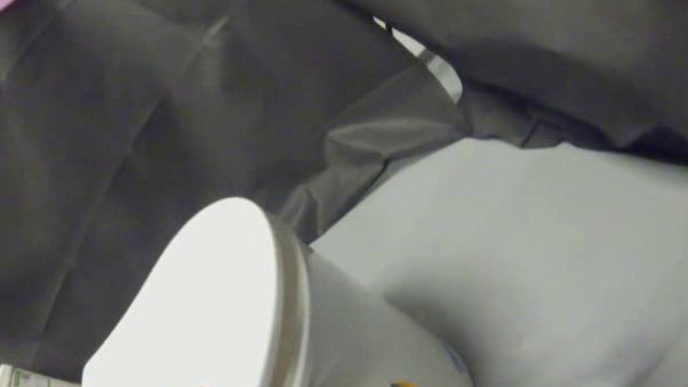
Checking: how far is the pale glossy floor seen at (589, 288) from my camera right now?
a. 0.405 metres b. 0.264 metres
a
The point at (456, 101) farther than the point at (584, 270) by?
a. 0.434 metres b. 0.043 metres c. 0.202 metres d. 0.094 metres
a
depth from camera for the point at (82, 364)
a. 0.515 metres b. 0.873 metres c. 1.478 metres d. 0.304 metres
b
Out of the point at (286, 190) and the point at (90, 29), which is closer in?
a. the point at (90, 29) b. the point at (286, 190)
a
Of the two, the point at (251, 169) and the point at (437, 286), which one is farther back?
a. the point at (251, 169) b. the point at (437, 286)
a
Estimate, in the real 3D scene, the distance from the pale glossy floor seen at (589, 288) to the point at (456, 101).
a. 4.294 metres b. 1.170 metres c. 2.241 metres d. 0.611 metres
d
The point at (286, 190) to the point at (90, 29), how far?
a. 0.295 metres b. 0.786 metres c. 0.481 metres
b
